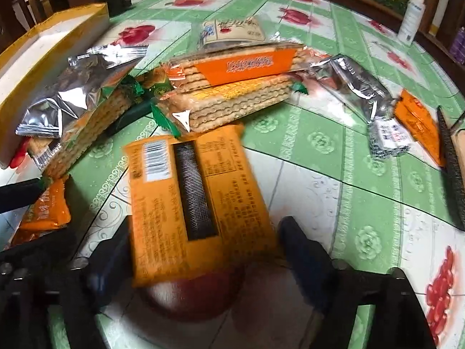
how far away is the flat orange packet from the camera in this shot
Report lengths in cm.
11.1 cm

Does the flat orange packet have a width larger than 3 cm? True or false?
True

